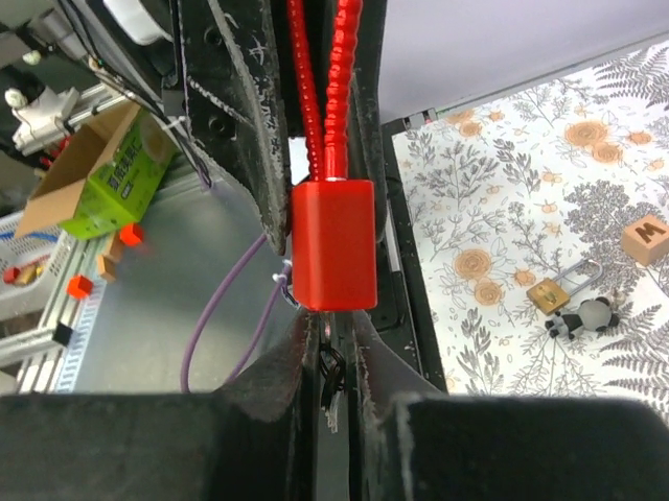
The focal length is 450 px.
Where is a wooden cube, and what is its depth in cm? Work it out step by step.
Pixel: (647, 235)
Opposite edges: (632, 223), (664, 255)
Size in pixels = sqrt((664 - 632)^2 + (255 - 223)^2) = 45 px
Real size ≈ 4.0 cm
Distance = focal length * real size / size in pixels = 450 * 4.0 / 45 = 40.0 cm
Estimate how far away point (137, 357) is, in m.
0.593
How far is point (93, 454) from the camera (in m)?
0.032
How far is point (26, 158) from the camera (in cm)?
157.5
